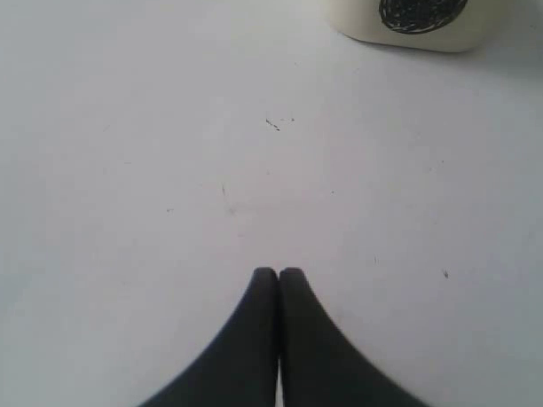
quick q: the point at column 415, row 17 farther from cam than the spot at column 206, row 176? yes
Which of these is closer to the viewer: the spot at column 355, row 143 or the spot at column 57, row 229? The spot at column 57, row 229, by the look of it.
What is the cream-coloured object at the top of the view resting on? A pale, flat surface.
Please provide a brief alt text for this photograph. A dark gripper points across a pale, marked surface toward a partly visible cream-coloured object with a dark patch.
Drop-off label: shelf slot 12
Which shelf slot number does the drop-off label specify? The drop-off label specifies shelf slot 12.
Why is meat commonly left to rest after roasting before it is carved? Resting allows the juices to redistribute, so that less liquid is lost when the meat is carved.
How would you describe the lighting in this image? The lighting is soft and fairly even, without harsh shadows.
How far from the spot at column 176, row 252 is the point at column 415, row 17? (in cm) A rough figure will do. Looks like 27 cm.
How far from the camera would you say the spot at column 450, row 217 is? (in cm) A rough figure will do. 29 cm from the camera.
